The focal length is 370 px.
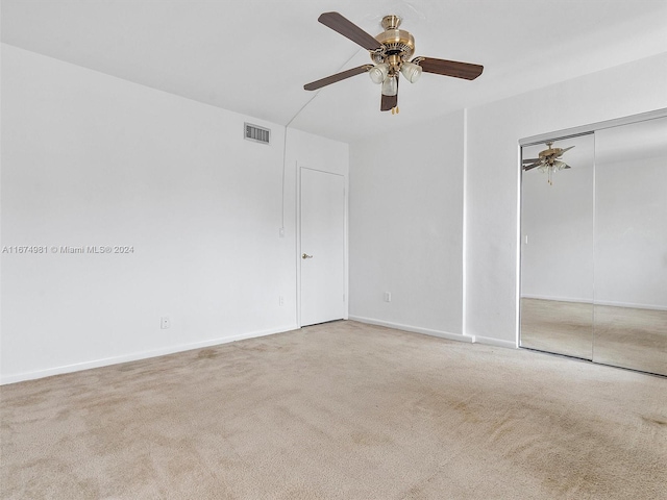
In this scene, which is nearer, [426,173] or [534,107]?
[534,107]

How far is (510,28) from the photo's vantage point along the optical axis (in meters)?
2.62

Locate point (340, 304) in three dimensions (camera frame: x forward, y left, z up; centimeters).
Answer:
(543, -10, -81)

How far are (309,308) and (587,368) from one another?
3.15 metres

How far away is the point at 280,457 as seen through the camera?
73.7 inches

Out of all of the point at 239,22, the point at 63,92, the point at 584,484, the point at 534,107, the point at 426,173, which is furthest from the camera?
the point at 426,173

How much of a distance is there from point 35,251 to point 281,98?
8.66 feet

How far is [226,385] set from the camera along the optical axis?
286 centimetres

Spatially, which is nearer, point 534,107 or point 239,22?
point 239,22

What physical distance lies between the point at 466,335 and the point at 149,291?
342 centimetres

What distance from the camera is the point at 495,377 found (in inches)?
119

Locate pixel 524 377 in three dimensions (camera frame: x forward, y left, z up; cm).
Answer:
(301, -157, -105)

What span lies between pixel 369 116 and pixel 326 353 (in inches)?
110

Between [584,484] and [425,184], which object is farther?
[425,184]

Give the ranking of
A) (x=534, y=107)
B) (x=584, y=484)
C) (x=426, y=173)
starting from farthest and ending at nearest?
1. (x=426, y=173)
2. (x=534, y=107)
3. (x=584, y=484)

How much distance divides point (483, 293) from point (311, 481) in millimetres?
3036

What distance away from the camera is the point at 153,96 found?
364 centimetres

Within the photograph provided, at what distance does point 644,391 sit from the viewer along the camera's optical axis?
2715 mm

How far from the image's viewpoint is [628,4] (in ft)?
7.81

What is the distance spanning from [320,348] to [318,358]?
37 cm

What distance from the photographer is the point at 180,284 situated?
12.6 feet

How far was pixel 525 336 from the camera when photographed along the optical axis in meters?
3.83

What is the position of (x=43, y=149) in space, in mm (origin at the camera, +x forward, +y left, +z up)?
(3031, 2401, 832)
